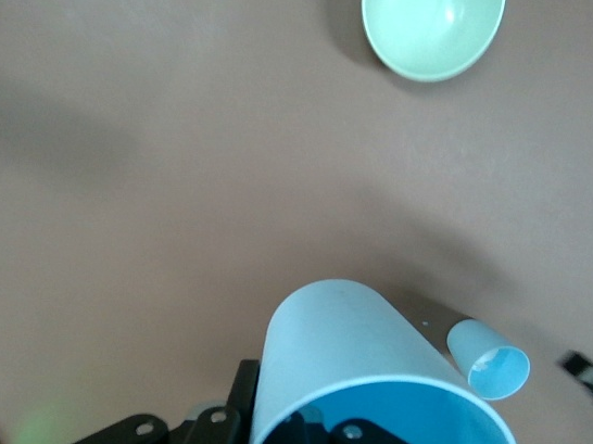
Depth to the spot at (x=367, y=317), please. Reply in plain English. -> I'd say 14.2cm.
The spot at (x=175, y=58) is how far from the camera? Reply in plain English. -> Roughly 43.2cm from the viewpoint.
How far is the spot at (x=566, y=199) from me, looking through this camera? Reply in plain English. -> Estimated at 52.4cm.
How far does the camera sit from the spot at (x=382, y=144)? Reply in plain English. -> 48.1cm.
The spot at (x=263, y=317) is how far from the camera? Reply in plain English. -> Close to 52.8cm.
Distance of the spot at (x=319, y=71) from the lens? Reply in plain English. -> Looks like 45.1cm.
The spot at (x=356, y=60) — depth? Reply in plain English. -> About 45.1cm from the camera.
